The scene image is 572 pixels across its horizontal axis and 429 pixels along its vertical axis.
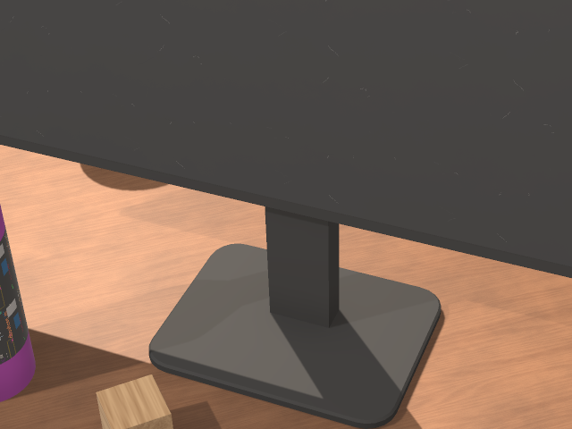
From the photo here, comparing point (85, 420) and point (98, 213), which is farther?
point (98, 213)

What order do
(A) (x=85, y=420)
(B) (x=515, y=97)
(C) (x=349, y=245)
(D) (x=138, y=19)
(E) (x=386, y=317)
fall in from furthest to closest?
(C) (x=349, y=245) → (E) (x=386, y=317) → (A) (x=85, y=420) → (D) (x=138, y=19) → (B) (x=515, y=97)

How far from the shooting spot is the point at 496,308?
41.76 inches

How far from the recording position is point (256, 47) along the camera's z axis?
0.874m

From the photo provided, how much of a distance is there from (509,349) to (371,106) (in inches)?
10.96

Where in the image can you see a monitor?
(318, 156)

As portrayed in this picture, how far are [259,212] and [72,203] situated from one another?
18.7cm

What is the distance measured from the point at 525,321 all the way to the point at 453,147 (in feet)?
0.825

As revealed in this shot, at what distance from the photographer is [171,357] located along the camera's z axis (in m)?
1.010

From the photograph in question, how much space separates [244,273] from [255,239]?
0.061 meters

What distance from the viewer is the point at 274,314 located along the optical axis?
3.441 feet

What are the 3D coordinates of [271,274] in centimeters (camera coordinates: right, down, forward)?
(-1.3, 5.1, 102.2)

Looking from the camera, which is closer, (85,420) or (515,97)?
(515,97)

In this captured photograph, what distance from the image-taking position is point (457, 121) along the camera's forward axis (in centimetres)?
84.4

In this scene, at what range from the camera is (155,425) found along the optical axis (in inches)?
35.99

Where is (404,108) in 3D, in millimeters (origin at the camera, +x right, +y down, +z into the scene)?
(84, -75, 854)

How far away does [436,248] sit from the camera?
44.36 inches

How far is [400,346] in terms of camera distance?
1013 mm
